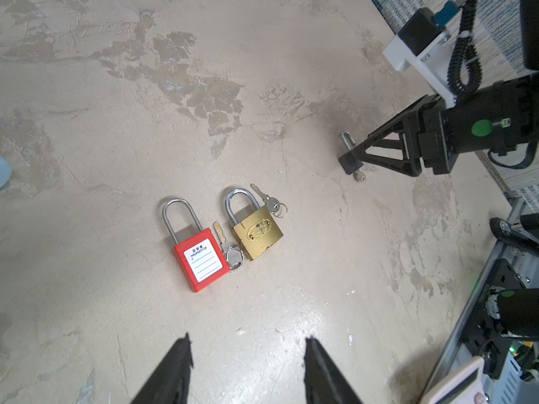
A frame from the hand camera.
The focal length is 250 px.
- Would the shiny shackle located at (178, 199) be cut away before the middle if you cropped the photo bit by bit from its right side?
- no
- After giving the photo a quarter turn to the right, is the gripper above or below the shiny shackle?
- below
